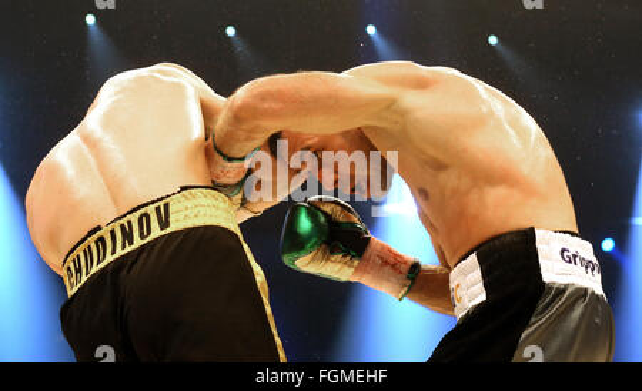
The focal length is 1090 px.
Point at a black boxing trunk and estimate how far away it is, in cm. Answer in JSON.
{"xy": [169, 287], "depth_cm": 182.6}
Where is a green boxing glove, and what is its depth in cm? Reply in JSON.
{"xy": [343, 247], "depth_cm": 258.9}
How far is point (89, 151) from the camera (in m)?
2.019
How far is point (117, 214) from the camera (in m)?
1.940
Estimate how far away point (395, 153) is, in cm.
220.7
